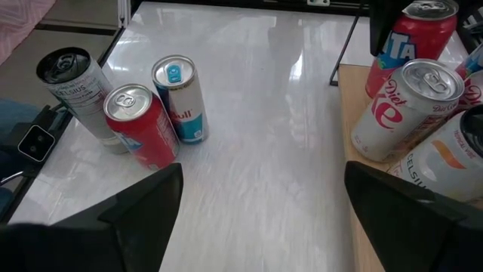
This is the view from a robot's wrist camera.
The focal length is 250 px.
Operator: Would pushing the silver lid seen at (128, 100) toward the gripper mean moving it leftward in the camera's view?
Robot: no
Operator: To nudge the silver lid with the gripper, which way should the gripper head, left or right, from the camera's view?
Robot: left
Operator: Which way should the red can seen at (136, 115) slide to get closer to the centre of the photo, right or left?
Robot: right
